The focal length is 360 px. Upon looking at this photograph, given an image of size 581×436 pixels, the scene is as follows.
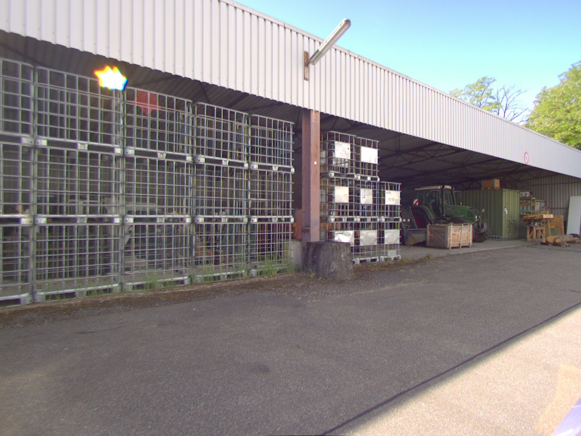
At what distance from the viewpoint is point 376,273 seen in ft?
27.8

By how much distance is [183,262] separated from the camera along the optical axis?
7.10 metres

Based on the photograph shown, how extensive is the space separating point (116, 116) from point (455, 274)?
8.01 metres

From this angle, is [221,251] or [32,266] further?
[221,251]

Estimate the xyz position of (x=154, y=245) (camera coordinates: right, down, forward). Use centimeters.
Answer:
(-248, 48, 674)

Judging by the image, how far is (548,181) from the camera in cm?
2716

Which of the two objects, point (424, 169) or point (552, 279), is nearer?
point (552, 279)

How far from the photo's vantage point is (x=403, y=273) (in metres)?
8.55

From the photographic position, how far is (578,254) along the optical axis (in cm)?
1264

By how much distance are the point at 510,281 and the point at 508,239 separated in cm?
1449

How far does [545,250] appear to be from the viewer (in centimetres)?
1415

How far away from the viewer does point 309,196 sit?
30.0 ft

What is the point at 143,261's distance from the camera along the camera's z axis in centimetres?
786

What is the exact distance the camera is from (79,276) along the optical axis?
23.3ft

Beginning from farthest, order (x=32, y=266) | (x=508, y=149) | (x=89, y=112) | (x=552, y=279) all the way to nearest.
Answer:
(x=508, y=149)
(x=552, y=279)
(x=89, y=112)
(x=32, y=266)

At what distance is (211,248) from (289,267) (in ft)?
6.09

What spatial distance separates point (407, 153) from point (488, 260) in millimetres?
12069

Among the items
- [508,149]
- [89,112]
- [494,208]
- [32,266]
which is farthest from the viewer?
[494,208]

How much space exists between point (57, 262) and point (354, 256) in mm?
6894

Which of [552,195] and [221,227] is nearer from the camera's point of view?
[221,227]

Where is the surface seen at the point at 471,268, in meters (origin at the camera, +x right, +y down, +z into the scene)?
(4.83, 1.30, 9.39)

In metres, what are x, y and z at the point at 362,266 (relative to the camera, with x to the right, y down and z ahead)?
(1.91, 1.23, 9.51)

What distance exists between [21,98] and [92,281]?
2949 millimetres
